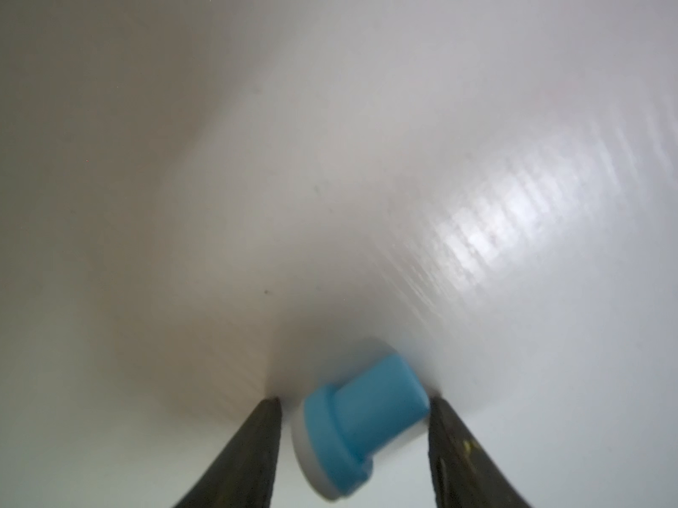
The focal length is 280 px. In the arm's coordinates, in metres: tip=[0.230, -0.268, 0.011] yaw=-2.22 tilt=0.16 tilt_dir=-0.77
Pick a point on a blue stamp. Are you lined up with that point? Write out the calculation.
Blue stamp: pixel (370, 409)
Spot straight below the gripper: (353, 413)
Gap right in the image ≈ 0.004 m
Gap up in the image ≈ 0.016 m
Image right, in the arm's axes = (cos(yaw), sin(yaw)) = (cos(-2.22), sin(-2.22)) = (-0.605, -0.797)
Image up, in the arm's axes = (-sin(yaw), cos(yaw)) = (0.797, -0.605)
Move = gap right × image right + gap up × image up = 0.004 × (-0.605, -0.797) + 0.016 × (0.797, -0.605) = (0.010, -0.013) m
Target = tip + move = (0.230, -0.268) + (0.010, -0.013) = (0.240, -0.281) m
Length of the move = √(0.010² + (-0.013)²) = 0.016 m
Lined up (within 0.02 m)? 0.016 < 0.02, so yes
